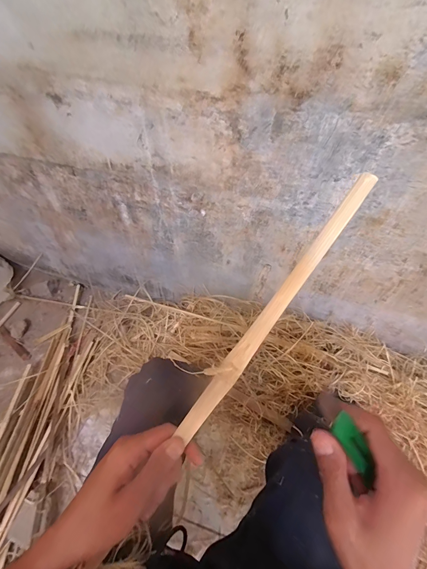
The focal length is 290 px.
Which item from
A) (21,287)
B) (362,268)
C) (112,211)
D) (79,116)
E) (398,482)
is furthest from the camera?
(21,287)

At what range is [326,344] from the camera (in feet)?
2.888

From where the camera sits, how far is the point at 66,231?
95.5 cm

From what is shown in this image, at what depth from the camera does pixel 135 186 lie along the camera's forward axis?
731 millimetres

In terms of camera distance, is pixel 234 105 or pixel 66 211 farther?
pixel 66 211

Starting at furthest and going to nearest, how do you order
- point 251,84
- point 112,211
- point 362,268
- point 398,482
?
point 112,211 > point 362,268 > point 251,84 > point 398,482

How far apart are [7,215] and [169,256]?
63.5 cm

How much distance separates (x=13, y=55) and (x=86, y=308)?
78.1 cm

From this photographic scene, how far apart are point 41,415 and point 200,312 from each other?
1.926 feet

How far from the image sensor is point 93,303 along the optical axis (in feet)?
3.808

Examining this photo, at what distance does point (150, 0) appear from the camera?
1.427 ft

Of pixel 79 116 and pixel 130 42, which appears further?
pixel 79 116

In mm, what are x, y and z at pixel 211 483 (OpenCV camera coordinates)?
(-6, 563, 819)

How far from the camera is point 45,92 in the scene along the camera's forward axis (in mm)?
603

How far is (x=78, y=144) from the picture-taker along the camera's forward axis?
26.65 inches

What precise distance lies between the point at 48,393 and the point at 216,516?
625 mm

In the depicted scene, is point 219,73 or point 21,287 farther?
point 21,287

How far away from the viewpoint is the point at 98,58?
514mm

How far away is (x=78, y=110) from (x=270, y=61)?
0.414m

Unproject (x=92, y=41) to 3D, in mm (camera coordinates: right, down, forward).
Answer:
(-208, -417, 495)

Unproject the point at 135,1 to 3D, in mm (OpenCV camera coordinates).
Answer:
(-119, -432, 442)

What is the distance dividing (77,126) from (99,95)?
0.119 m

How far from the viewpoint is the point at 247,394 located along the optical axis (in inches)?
35.66
